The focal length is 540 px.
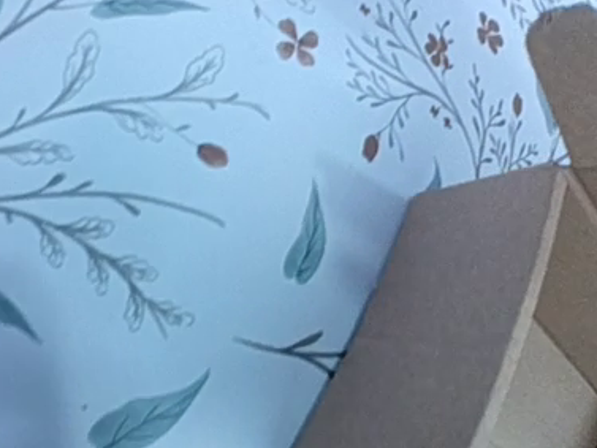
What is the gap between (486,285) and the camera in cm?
11.6

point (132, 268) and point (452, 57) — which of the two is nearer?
point (132, 268)

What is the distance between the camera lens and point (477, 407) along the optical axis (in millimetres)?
98

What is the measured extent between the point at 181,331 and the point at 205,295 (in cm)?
1.0

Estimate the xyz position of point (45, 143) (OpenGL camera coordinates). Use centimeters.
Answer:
(-5.4, 1.8, -10.5)

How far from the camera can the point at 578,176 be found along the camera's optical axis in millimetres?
118

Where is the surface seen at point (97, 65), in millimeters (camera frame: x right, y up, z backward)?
(-45, 36, -112)

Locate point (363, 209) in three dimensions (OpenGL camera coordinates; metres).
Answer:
(0.018, 0.004, -0.151)

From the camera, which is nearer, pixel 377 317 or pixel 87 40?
pixel 87 40

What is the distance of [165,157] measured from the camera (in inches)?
4.73

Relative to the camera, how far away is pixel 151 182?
11.8cm

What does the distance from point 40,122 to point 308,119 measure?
0.069 meters

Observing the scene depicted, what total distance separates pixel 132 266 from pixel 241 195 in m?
0.032

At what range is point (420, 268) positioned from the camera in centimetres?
13.9

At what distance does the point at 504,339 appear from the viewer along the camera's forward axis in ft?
0.338

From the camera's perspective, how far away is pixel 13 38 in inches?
4.02

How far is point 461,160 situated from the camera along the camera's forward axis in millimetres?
176

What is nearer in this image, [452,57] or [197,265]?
[197,265]

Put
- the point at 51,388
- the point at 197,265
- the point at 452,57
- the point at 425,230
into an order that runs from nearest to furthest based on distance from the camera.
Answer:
the point at 51,388
the point at 197,265
the point at 425,230
the point at 452,57

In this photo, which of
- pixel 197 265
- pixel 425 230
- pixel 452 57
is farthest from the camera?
pixel 452 57

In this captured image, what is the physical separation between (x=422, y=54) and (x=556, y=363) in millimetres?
134

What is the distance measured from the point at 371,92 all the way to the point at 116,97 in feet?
0.248

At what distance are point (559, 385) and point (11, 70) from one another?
0.225 meters
